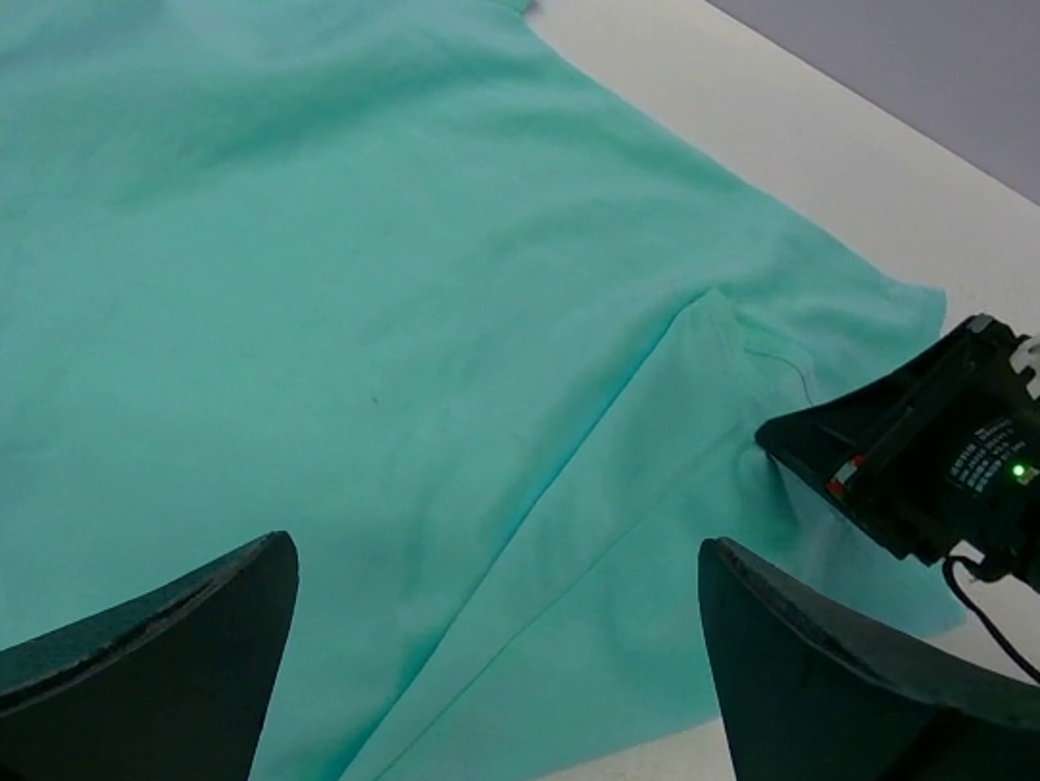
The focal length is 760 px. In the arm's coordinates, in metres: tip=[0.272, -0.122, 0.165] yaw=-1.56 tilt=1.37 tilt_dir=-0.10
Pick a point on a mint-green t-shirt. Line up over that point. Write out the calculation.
Mint-green t-shirt: pixel (339, 320)
Going straight down, the gripper lands at: (317, 667)
Offset right in the picture ≈ -0.010 m (measured parallel to the ground, though from here the point appears right of the landing spot)
Offset up in the picture ≈ 0.140 m
Picture right, in the arm's axes = (cos(yaw), sin(yaw)) = (cos(-1.56), sin(-1.56)) = (0.011, -1.000)
Picture up, in the arm's axes = (-sin(yaw), cos(yaw)) = (1.000, 0.011)
Move = offset right × picture right + offset up × picture up = -0.010 × (0.011, -1.000) + 0.140 × (1.000, 0.011) = (0.140, 0.012) m
Target = tip + move = (0.272, -0.122) + (0.140, 0.012) = (0.412, -0.110) m
Length of the move = √(0.140² + 0.012²) = 0.141 m
Lined up to begin with (within 0.02 m)? 0.141 ≥ 0.02, so no
